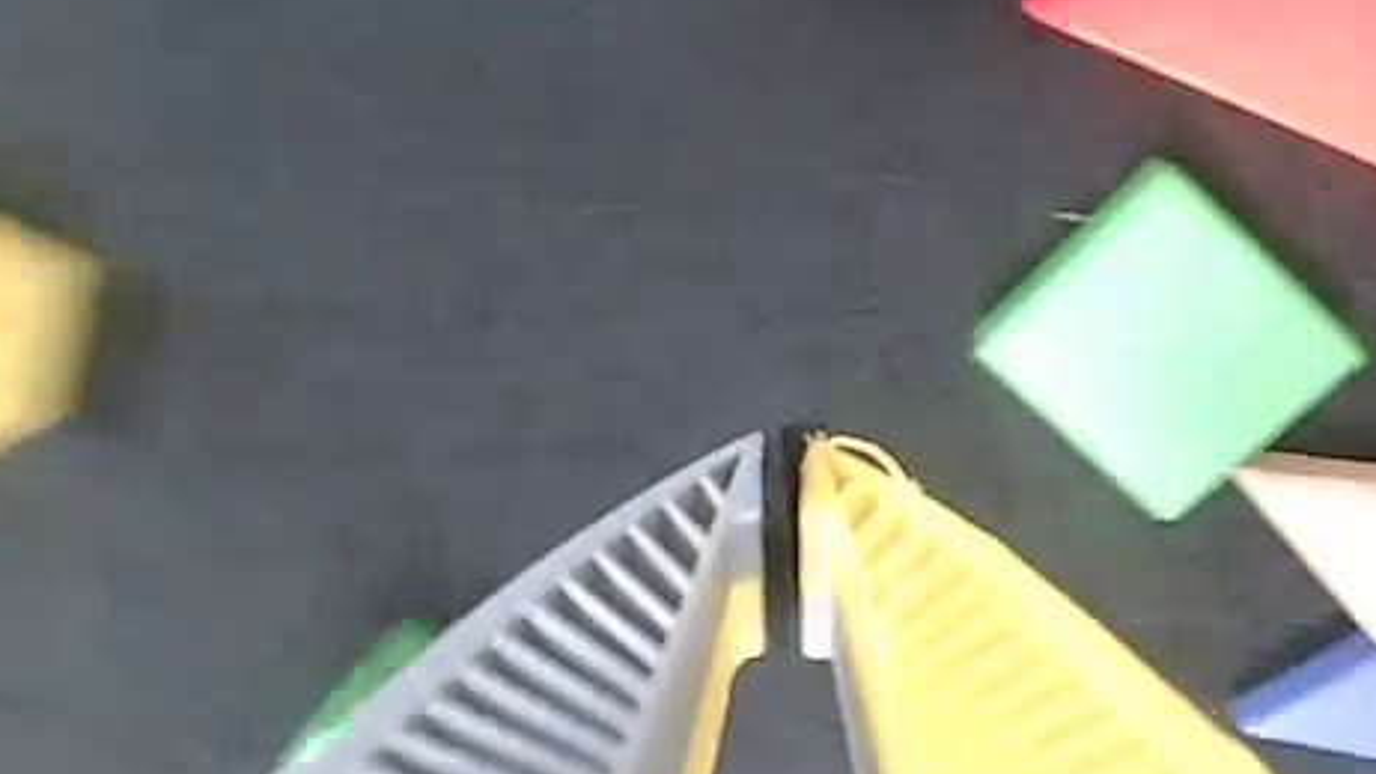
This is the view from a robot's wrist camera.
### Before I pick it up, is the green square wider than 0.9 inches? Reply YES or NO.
YES.

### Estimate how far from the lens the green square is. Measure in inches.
Roughly 6.7 inches.

